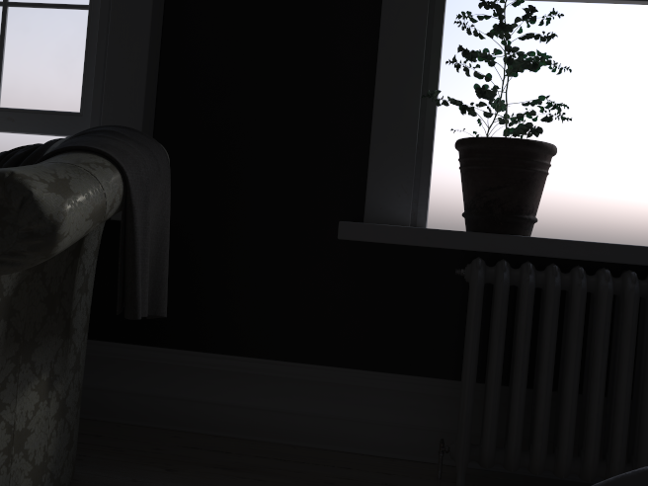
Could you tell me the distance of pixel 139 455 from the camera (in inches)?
125

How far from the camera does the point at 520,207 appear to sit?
10.4 feet

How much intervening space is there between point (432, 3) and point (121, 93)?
4.24 ft

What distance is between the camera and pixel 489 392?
309 centimetres

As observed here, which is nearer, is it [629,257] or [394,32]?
[629,257]

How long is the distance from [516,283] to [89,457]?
1.64m

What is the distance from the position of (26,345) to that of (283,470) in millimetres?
1217

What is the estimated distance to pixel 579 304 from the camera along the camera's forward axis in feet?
9.94

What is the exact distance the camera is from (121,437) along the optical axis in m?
3.42

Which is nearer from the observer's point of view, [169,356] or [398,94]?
[398,94]

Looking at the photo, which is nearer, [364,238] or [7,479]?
[7,479]

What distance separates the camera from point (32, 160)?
294 cm

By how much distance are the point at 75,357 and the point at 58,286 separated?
0.30 metres

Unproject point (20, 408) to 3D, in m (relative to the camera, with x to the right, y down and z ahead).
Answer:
(-0.79, 0.43, 2.27)

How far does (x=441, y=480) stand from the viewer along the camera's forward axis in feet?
10.5

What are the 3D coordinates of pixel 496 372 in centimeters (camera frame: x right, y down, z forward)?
(60, 45, 307)

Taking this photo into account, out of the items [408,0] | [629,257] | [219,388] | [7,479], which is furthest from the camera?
[219,388]

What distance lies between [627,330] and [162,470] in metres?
1.66

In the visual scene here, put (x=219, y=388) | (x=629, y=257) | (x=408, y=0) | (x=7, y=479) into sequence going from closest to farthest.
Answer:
1. (x=7, y=479)
2. (x=629, y=257)
3. (x=408, y=0)
4. (x=219, y=388)

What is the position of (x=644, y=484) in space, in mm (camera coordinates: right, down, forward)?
(367, 277, 1017)

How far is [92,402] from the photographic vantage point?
3662 mm

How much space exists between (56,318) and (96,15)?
1711 millimetres

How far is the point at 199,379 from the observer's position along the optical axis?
11.9ft
